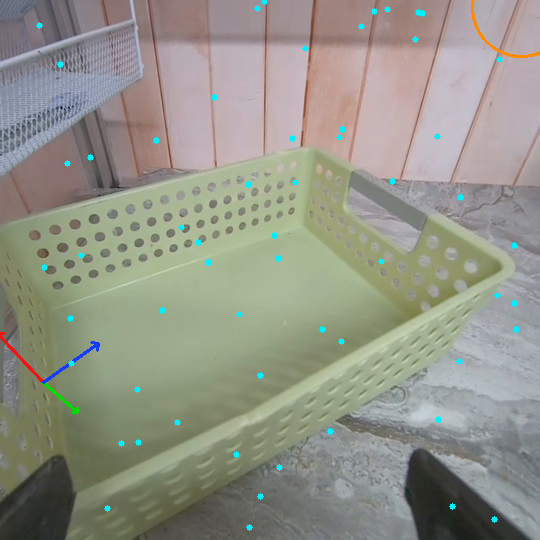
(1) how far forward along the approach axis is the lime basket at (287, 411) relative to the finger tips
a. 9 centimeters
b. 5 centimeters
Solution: b.
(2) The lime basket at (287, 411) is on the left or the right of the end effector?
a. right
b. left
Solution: a.
